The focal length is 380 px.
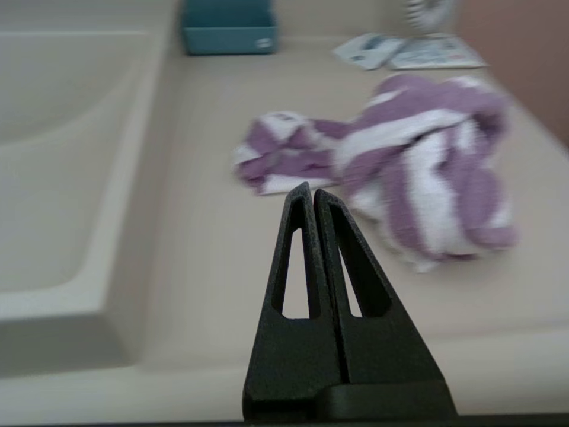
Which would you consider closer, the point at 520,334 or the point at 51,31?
the point at 520,334

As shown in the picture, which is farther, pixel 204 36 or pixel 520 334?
pixel 204 36

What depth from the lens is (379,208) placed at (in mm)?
272

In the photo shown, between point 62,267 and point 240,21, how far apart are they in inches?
13.82

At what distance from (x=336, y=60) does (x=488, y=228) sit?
1.081ft

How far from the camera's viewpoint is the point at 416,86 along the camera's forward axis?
11.39 inches

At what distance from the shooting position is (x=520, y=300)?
0.818 ft

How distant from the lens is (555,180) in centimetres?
33.2

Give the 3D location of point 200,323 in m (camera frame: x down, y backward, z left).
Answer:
(0.069, -0.238, 0.053)

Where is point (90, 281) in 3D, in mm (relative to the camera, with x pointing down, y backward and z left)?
(35, -191, 98)

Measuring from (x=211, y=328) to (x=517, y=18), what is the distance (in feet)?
1.89

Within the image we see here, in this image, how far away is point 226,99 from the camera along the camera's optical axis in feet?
1.36

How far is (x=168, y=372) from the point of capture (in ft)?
0.69

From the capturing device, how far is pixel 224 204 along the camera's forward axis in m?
0.31

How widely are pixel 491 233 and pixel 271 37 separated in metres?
0.34

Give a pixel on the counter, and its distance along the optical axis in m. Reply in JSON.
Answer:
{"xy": [215, 237], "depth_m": 0.286}

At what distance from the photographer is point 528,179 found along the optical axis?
1.092 ft

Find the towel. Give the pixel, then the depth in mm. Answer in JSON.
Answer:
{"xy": [411, 160], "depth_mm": 243}

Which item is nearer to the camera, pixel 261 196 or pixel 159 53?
pixel 261 196
